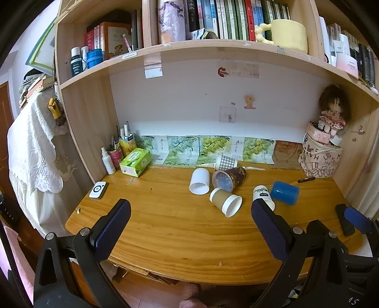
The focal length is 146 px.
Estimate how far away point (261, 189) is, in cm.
41.8
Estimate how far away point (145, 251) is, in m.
0.329
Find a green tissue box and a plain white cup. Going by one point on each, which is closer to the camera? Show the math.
Green tissue box: at (135, 161), depth ≈ 58.9 cm
Plain white cup: at (199, 181), depth ≈ 47.9 cm
Compare the depths: 47.9 < 58.9
Answer: plain white cup
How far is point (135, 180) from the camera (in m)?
0.586
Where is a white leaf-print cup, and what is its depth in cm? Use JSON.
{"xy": [262, 193], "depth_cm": 39.6}
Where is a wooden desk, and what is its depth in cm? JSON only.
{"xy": [170, 227], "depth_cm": 39.6}
